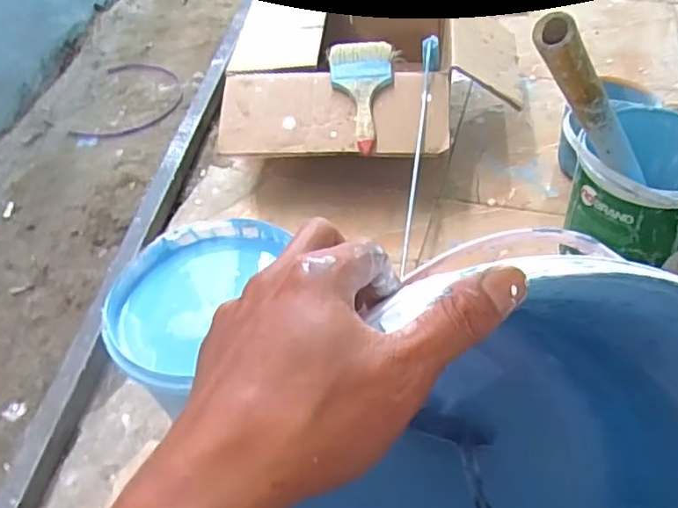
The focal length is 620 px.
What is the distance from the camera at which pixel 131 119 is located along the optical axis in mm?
1236

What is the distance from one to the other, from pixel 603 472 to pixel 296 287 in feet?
1.230

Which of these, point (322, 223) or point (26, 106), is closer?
point (322, 223)

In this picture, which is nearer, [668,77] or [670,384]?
[670,384]

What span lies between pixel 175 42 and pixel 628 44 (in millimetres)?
999

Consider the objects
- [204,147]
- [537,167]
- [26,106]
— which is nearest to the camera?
[537,167]

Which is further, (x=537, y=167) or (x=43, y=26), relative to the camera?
(x=43, y=26)

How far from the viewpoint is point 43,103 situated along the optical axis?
1.311 meters

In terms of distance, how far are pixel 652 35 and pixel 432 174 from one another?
0.659 m

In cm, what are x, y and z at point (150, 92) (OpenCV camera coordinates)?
(-38.6, -33.2, 129.6)

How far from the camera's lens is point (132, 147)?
115.6cm

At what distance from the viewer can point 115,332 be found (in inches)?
24.05

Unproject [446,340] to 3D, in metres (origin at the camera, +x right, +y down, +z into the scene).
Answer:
(0.038, 0.031, 0.219)

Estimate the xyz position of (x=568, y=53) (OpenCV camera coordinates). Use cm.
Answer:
(19.1, -16.7, 50.6)

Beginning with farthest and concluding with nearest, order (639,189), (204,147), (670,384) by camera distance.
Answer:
(204,147)
(639,189)
(670,384)

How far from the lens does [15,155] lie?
3.849 feet

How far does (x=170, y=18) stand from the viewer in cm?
152.3

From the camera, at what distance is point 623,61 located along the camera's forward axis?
1.249 metres

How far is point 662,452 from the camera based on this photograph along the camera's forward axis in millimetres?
408

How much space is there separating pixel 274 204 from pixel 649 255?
52.7cm

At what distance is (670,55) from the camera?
4.039ft

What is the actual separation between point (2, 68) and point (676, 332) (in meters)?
1.232

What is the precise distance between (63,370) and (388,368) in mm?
656
